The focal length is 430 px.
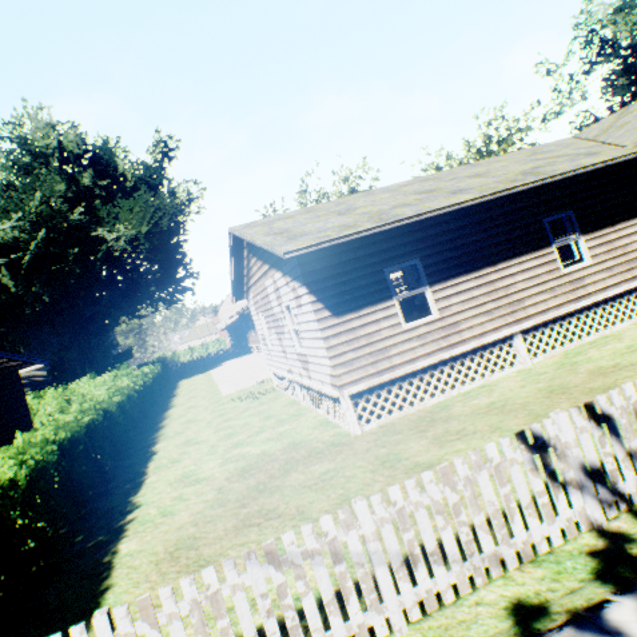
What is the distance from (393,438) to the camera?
961cm

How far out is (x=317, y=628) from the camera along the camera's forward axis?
4.24 m

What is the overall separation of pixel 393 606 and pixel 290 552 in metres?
1.17

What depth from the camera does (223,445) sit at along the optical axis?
13.1 meters

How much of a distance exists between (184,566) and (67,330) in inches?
1535

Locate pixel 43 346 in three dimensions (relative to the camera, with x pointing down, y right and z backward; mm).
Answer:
(4233, -41950, -61729)

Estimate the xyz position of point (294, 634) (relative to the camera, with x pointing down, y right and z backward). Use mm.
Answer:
(2895, -245, -4174)

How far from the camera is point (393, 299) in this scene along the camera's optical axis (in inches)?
432

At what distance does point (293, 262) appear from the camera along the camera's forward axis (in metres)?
10.7

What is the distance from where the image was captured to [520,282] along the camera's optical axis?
12.0 m

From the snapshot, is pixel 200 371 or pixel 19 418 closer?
pixel 19 418

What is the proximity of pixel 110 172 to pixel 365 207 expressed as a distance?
33646mm

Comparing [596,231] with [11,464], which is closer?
[11,464]

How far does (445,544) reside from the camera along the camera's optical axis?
4647mm

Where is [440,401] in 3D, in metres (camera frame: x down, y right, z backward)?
(2.01, 2.97, -11.20)

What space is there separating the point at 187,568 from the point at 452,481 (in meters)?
4.50

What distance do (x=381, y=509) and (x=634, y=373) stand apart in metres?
7.52

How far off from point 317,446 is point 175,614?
266 inches

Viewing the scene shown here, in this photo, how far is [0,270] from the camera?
32041mm

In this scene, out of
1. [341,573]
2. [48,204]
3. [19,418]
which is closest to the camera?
[341,573]

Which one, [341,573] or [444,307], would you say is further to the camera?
[444,307]

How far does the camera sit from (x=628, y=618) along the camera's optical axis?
392 cm

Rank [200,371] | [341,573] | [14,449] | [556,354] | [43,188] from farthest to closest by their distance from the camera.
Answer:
1. [200,371]
2. [43,188]
3. [556,354]
4. [14,449]
5. [341,573]
